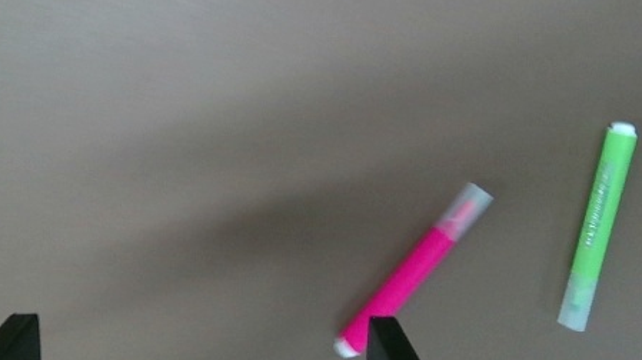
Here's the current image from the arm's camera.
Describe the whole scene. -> Two markers, one bright pink and one bright green, lie apart on a plain grey-brown surface. Dark gripper tips show at the bottom edge, one in the left corner and the other by the lower end of the pink marker. A soft, blurry shadow stretches across the surface.
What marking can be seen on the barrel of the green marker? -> It has a line of small, pale lettering running along its length.
Operator check: the pink marker @ x=415, y=275 left or right of TCP? -> right
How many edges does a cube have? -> Twelve edges
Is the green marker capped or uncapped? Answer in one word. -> Capped
